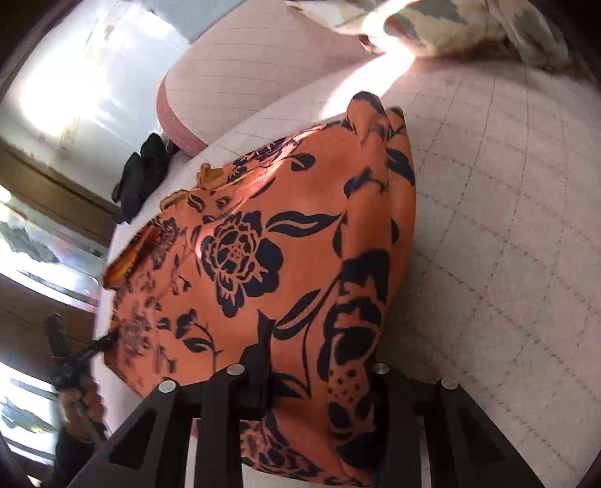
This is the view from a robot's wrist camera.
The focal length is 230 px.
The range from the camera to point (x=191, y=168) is 0.387 m.
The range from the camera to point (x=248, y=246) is 0.135 m.
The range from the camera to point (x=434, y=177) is 0.118 m.
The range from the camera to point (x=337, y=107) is 0.202 m.
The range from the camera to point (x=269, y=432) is 0.075 m.
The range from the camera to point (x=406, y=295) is 0.106 m.
